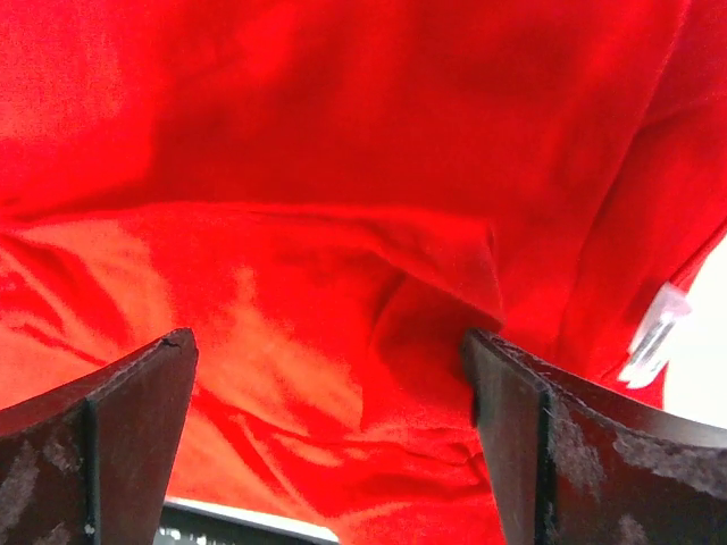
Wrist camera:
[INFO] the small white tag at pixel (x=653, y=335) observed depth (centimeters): 15.7
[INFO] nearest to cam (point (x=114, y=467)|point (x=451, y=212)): point (x=114, y=467)
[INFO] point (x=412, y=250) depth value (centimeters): 14.7
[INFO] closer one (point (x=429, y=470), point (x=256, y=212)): point (x=256, y=212)
